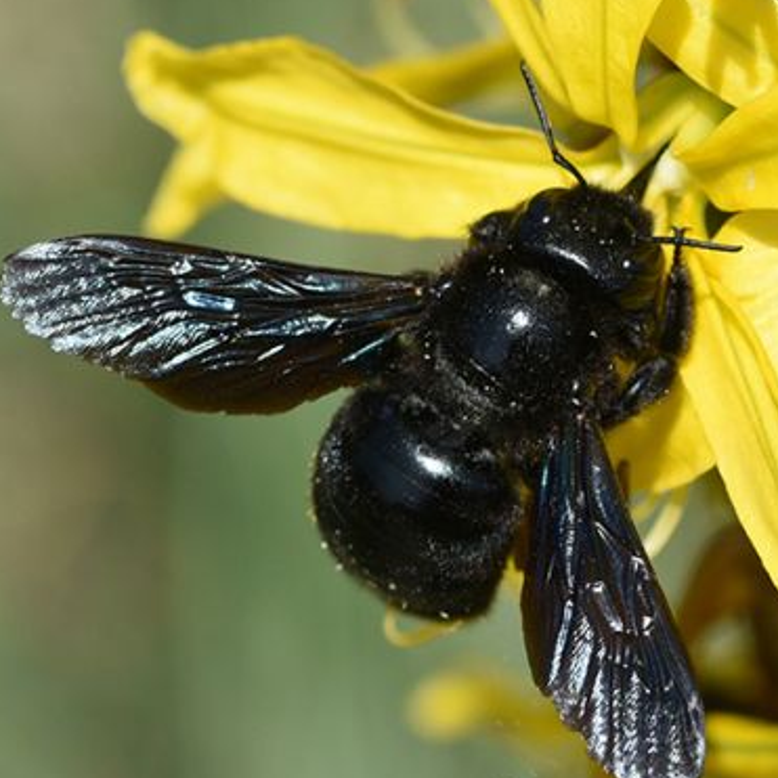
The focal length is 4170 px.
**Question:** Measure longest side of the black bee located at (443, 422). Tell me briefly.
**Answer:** Looks like 0.04 meters.

